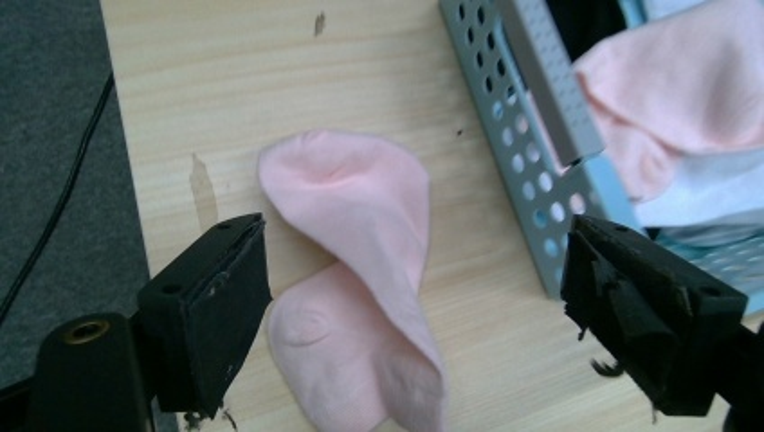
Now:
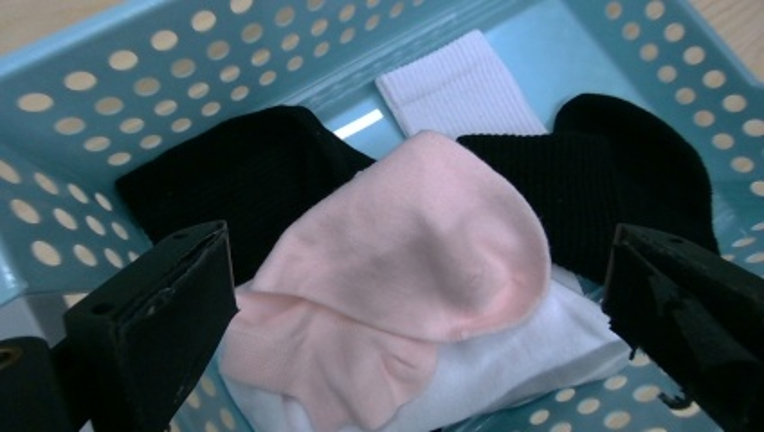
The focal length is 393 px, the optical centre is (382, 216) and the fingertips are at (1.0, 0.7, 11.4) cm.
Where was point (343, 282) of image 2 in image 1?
[629, 90]
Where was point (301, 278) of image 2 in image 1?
[599, 81]
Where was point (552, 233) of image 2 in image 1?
out of view
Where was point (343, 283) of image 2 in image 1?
[631, 91]
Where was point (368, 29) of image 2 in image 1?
out of view
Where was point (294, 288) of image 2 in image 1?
[590, 87]
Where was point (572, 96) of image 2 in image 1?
out of view
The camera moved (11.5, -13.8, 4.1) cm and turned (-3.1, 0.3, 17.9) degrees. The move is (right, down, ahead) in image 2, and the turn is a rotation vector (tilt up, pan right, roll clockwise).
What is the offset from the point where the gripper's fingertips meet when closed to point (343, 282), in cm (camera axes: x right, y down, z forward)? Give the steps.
Match in image 1: (629, 90)
Lens distortion: small
With the camera's turn undone = (629, 90) rotated by (3.1, -0.3, -17.9) degrees = (577, -5)
Disparity in y = -5 − 282 = -287 px
Pixels from centre = -5 − 216 = -221 px
Depth = (focal length × move down − pixels from centre × move ahead) / disparity = (393 × (-13.8) − (-221) × 4.1) / (-287) = (-5423.4 − (-906.1)) / (-287) = -4517.3 / (-287) = 15.7 cm
Right of the camera = (x − centre x) × depth / focal length = (343 − 382) × 15.7 / 393 = -1.6 cm
Down from the camera = (y − centre y) × depth / focal length = (282 − 216) × 15.7 / 393 = 2.6 cm
From the fingertips = (right, down, depth) − fingertips = (-1.6, 2.6, 15.7) − (1.0, 0.7, 11.4) = (-2.6, 1.9, 4.3) cm
Between the fingers? no
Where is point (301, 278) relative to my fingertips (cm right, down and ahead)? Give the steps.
Match in image 1: (599, 81)
Lens distortion: small
With the camera's turn undone = (599, 81) rotated by (3.1, -0.3, -17.9) degrees = (545, -4)
Disparity in y = -4 − 278 = -282 px
Pixels from centre = -4 − 216 = -220 px
Depth = (focal length × move down − pixels from centre × move ahead) / disparity = (393 × (-13.8) − (-220) × 4.1) / (-282) = (-5423.4 − (-902)) / (-282) = -4521.4 / (-282) = 16.0 cm
Right of the camera = (x − centre x) × depth / focal length = (301 − 382) × 16.0 / 393 = -3.3 cm
Down from the camera = (y − centre y) × depth / focal length = (278 − 216) × 16.0 / 393 = 2.5 cm
From the fingertips = (right, down, depth) − fingertips = (-3.3, 2.5, 16.0) − (1.0, 0.7, 11.4) = (-4.3, 1.8, 4.6) cm
Between the fingers? no
